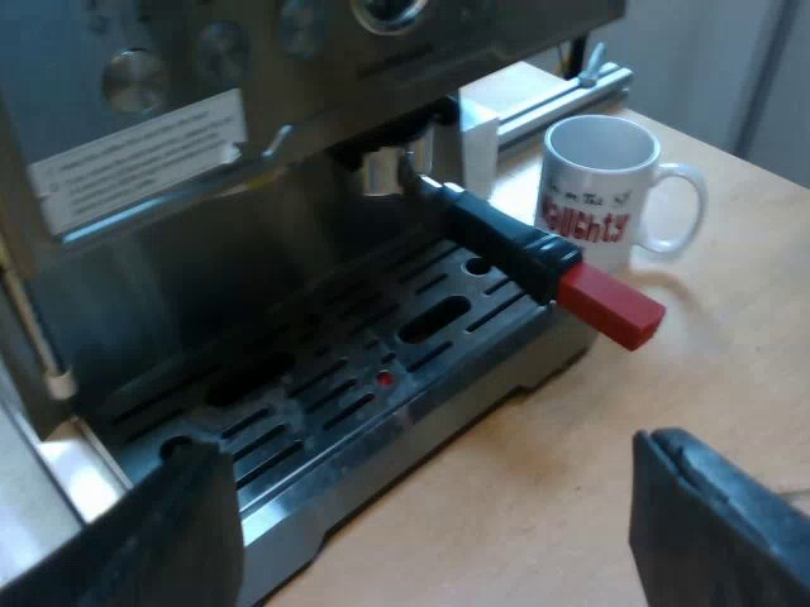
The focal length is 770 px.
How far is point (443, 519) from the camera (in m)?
0.434
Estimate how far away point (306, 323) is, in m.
0.470
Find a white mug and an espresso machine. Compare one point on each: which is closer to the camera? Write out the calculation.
White mug: at (586, 205), depth ≈ 54.7 cm
Espresso machine: at (241, 275), depth ≈ 44.9 cm
Comparison: 44.9 < 54.7
Closer to the camera: espresso machine
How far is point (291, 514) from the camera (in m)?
0.377
